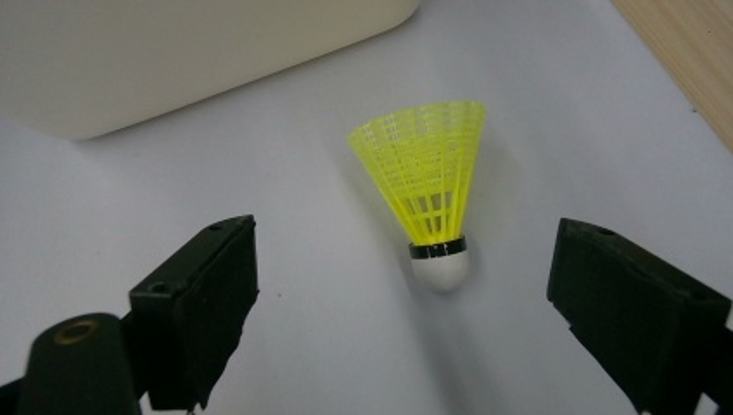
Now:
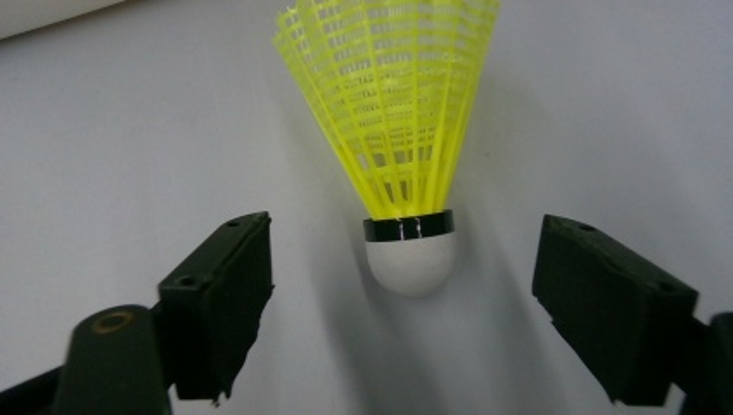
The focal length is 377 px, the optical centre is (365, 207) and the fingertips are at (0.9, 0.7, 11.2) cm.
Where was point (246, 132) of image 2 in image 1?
[315, 187]
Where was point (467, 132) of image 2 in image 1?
[470, 180]
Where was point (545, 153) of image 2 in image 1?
[525, 192]
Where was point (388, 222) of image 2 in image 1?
[427, 248]
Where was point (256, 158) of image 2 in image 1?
[324, 205]
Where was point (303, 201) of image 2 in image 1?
[360, 234]
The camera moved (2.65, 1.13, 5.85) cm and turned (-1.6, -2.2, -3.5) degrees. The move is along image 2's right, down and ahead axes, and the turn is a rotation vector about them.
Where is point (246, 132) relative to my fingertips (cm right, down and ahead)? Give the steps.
In image 1: (315, 187)
Lens distortion: small
Corrected for the turn = (315, 187) rotated by (1.6, 2.2, 3.5) degrees = (331, 174)
Disparity in x = 331 − 246 = 85 px
Pixels from centre = 331 − 365 = -34 px
Depth = (focal length × move right − pixels from centre × move ahead) / disparity = (377 × 2.65 − (-34) × 5.85) / 85 = (999.05 − (-198.9)) / 85 = 1197.95 / 85 = 14.1 cm
Right of the camera = (x − centre x) × depth / focal length = (246 − 365) × 14.1 / 377 = -4.5 cm
Down from the camera = (y − centre y) × depth / focal length = (132 − 207) × 14.1 / 377 = -2.8 cm
Offset = (right, down, depth) − fingertips = (-4.5, -2.8, 14.1) − (0.9, 0.7, 11.2) = (-5.4, -3.5, 2.9) cm
Between the fingers? no
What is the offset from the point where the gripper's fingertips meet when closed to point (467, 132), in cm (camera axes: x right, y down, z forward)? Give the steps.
In image 1: (470, 180)
Lens distortion: small
Corrected for the turn = (470, 180) rotated by (1.6, 2.2, 3.5) degrees = (488, 176)
Disparity in y = 176 − 132 = 44 px
Pixels from centre = 176 − 207 = -31 px
Depth = (focal length × move down − pixels from centre × move ahead) / disparity = (377 × 1.13 − (-31) × 5.85) / 44 = (426.01 − (-181.35)) / 44 = 607.36 / 44 = 13.8 cm
Right of the camera = (x − centre x) × depth / focal length = (467 − 365) × 13.8 / 377 = 3.7 cm
Down from the camera = (y − centre y) × depth / focal length = (132 − 207) × 13.8 / 377 = -2.7 cm
Offset = (right, down, depth) − fingertips = (3.7, -2.7, 13.8) − (0.9, 0.7, 11.2) = (2.8, -3.4, 2.6) cm
Between the fingers? no
